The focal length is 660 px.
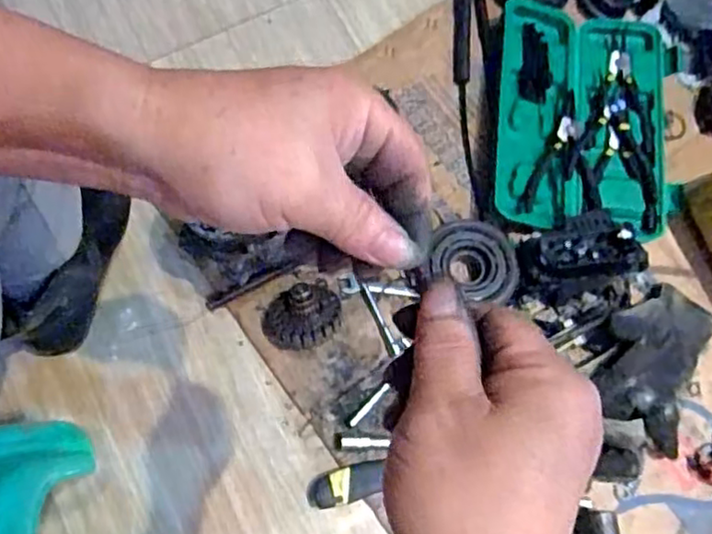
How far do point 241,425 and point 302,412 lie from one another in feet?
0.231

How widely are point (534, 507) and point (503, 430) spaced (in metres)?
0.025

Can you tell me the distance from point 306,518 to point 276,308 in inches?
9.14

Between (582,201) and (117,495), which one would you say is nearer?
(117,495)

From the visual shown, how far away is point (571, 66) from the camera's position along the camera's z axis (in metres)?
0.889

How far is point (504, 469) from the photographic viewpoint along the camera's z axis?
0.672 ft

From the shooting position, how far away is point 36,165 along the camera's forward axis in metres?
0.267

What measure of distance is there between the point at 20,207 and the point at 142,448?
34.0 cm

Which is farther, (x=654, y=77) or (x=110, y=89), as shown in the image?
(x=654, y=77)

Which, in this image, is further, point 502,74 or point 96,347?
point 502,74

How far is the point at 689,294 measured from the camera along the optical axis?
811 millimetres

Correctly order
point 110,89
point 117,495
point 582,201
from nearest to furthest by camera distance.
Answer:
1. point 110,89
2. point 117,495
3. point 582,201

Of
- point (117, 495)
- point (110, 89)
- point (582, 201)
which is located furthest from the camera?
point (582, 201)

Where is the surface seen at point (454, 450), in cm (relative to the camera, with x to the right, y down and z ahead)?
(3.1, 5.9, 21.0)

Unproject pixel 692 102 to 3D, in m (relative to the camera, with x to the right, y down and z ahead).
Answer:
(0.422, -0.205, 0.897)

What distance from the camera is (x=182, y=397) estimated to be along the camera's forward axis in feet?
2.395

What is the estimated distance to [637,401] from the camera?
0.751 meters

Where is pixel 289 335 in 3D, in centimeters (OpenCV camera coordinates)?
(-7.5, 7.6, 72.2)

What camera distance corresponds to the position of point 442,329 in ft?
0.805

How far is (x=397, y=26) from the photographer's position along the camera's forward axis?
2.997ft

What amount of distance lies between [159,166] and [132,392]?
1.831 feet

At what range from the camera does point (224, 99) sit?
235mm

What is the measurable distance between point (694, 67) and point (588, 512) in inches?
22.99
